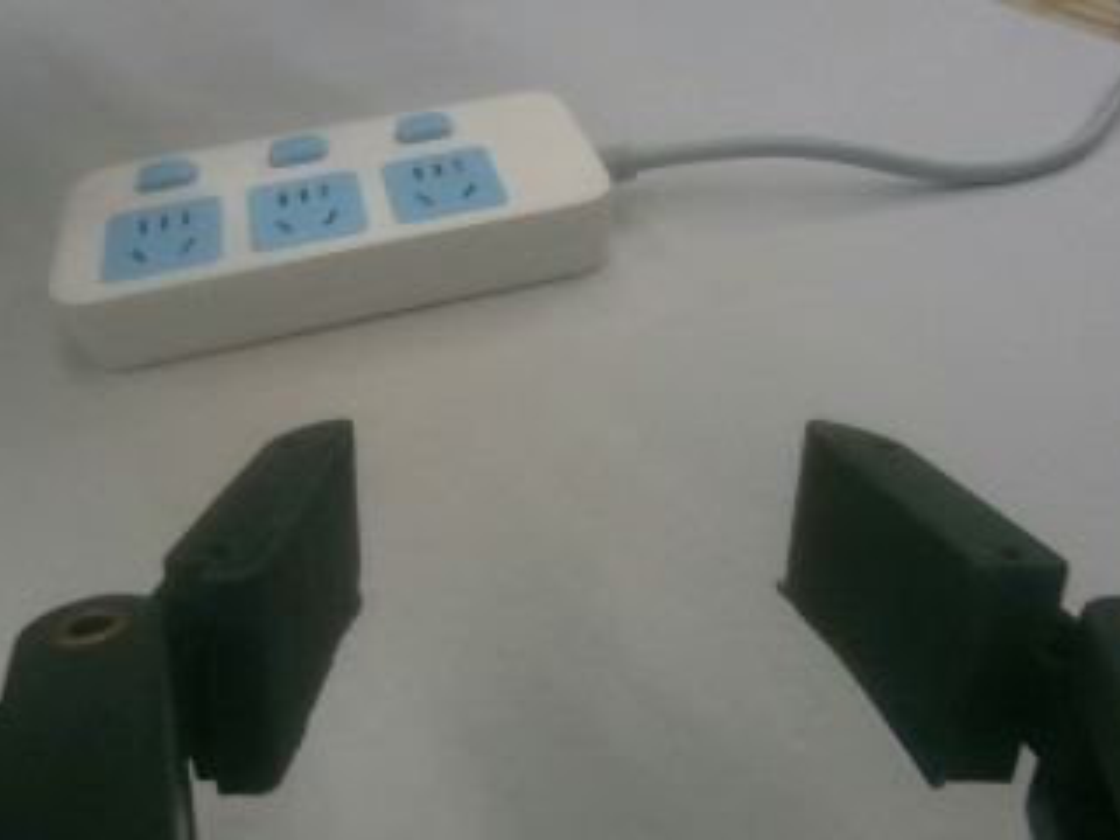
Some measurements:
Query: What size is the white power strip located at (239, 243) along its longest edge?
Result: around 162mm
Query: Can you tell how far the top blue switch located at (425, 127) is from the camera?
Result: around 245mm
